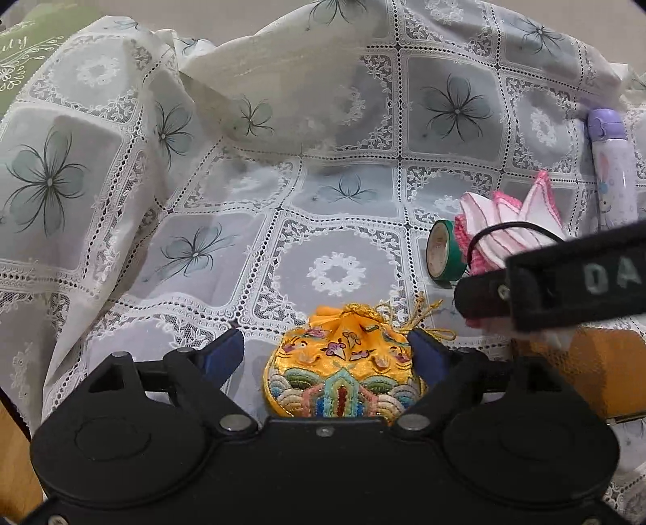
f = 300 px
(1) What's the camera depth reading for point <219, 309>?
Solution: Around 19.2 cm
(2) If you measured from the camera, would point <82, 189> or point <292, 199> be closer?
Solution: Point <82, 189>
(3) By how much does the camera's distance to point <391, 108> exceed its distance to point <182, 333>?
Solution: Around 11.9 cm
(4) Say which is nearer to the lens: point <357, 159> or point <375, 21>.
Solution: Point <375, 21>
